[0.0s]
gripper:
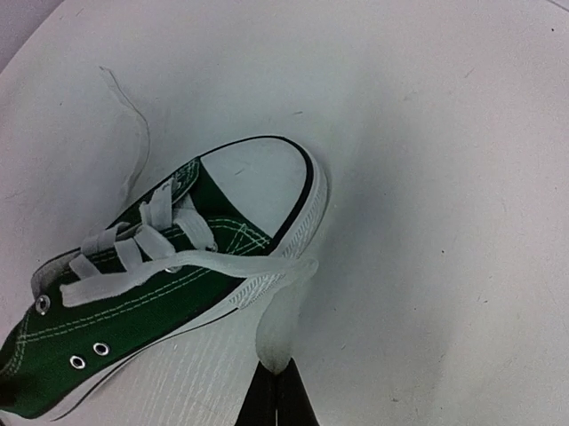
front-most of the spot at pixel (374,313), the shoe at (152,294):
the shoe at (152,294)
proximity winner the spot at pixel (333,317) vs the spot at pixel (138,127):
the spot at pixel (333,317)
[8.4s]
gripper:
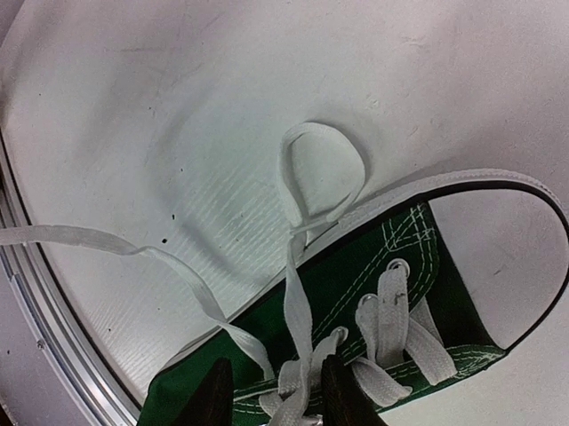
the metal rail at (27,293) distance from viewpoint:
9.7 inches
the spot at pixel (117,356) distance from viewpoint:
8.4 inches
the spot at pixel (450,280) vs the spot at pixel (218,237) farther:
the spot at pixel (218,237)
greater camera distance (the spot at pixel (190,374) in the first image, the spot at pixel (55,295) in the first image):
the spot at pixel (190,374) in the first image
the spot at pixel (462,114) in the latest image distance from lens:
4.9 inches
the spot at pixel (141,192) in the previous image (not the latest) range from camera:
8.3 inches
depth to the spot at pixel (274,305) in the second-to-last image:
6.7 inches
